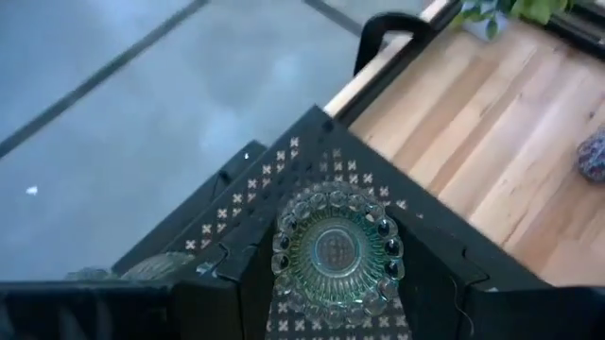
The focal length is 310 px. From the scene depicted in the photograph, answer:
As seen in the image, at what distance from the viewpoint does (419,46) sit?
0.44 metres

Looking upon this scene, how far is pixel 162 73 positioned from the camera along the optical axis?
1.42 m

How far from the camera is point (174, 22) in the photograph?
1538mm

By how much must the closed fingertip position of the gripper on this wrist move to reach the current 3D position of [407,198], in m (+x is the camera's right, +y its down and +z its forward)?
(0.068, 0.001, 0.124)

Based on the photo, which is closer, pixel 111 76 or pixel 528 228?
pixel 528 228

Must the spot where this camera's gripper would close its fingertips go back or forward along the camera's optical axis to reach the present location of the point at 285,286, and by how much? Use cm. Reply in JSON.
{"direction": "back", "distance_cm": 1.8}

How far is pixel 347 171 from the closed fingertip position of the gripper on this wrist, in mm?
137

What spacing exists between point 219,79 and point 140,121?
1.295 feet

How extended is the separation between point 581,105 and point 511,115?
0.10 m

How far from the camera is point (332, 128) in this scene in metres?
0.26

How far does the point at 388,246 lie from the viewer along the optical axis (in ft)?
0.30

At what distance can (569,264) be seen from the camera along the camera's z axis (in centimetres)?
33.9

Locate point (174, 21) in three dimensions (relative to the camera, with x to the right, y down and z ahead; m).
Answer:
(-0.662, -0.770, 1.539)

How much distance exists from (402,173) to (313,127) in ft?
0.27

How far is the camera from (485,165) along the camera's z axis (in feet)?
1.26

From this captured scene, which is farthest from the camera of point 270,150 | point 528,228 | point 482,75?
point 482,75

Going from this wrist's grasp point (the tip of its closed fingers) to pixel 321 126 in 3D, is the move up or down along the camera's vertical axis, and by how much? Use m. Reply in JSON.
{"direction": "up", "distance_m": 0.058}

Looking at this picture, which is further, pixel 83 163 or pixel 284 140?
pixel 83 163

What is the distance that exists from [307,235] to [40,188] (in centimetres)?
161.3

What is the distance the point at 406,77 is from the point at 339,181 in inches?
10.46

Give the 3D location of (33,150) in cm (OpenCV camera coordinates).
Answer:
(-119.1, -9.8, 132.8)

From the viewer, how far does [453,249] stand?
7.2cm

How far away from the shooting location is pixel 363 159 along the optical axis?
24.6cm

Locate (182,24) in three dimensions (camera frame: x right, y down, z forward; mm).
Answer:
(-605, -738, 1505)

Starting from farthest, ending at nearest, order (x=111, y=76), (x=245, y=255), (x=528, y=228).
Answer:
(x=111, y=76), (x=528, y=228), (x=245, y=255)

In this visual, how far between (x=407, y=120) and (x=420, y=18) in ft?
0.47

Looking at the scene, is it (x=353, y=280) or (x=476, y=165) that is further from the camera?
(x=476, y=165)
